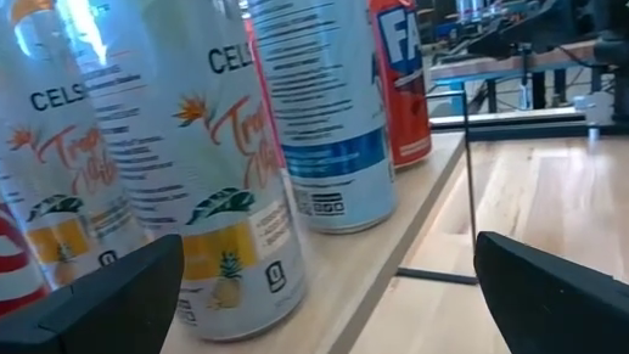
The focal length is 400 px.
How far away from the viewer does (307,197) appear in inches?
8.08

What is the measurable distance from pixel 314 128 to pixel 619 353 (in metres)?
0.142

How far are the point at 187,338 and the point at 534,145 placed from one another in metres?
0.636

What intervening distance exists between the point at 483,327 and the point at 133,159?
0.994 ft

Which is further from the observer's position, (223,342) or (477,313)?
(477,313)

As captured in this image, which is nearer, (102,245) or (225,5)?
(225,5)

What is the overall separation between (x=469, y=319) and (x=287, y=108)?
25.0 centimetres

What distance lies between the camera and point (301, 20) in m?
0.172

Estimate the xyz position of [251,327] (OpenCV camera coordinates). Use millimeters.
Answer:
(-24, 56, 144)

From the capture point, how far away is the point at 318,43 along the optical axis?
0.175 meters

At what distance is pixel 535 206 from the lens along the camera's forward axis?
47.2cm

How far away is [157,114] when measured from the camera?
0.386 feet

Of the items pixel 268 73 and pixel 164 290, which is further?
pixel 268 73

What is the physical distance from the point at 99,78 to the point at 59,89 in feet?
0.202

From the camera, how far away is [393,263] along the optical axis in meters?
0.183

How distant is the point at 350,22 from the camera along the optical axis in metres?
0.177

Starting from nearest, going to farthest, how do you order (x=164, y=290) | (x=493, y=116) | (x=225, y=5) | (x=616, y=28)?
(x=164, y=290) → (x=225, y=5) → (x=616, y=28) → (x=493, y=116)

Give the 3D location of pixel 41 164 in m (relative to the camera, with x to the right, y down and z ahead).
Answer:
(-0.118, -0.005, 0.163)

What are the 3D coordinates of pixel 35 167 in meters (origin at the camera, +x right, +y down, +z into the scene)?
(-0.120, -0.004, 0.162)

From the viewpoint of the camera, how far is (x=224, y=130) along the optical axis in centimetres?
12.4

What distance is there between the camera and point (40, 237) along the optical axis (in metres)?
0.168

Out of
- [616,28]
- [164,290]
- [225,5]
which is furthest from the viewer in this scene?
[616,28]

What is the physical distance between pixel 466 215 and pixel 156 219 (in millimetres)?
429
